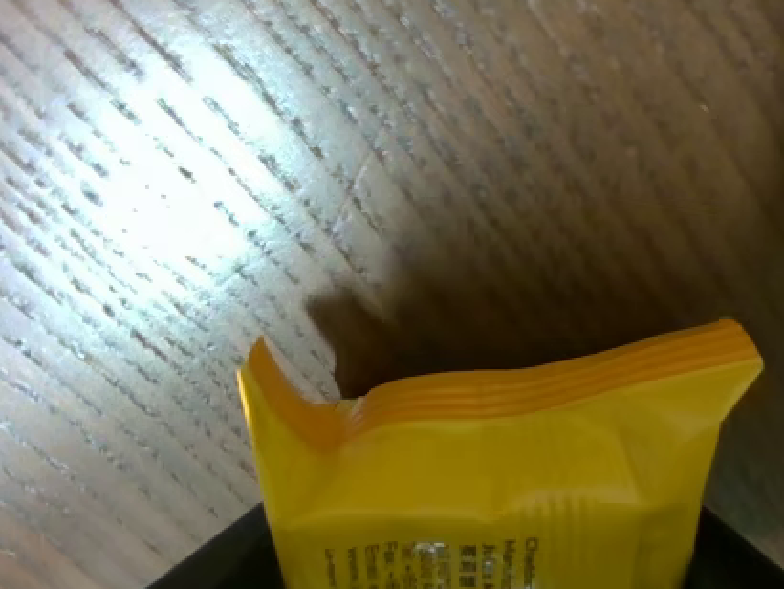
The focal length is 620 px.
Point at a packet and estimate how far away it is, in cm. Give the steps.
Location: (494, 488)
Edge pixels: (263, 497), (707, 479)
Span in pixels = √((707 − 263)² + (497 − 479)²) = 444 px
True span ≈ 4.9 cm
Distance = focal length × true span ÷ span in pixels = 620 × 4.9 ÷ 444 = 6.8 cm
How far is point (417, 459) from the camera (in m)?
0.069
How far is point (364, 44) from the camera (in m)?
0.070
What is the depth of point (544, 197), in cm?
7.6
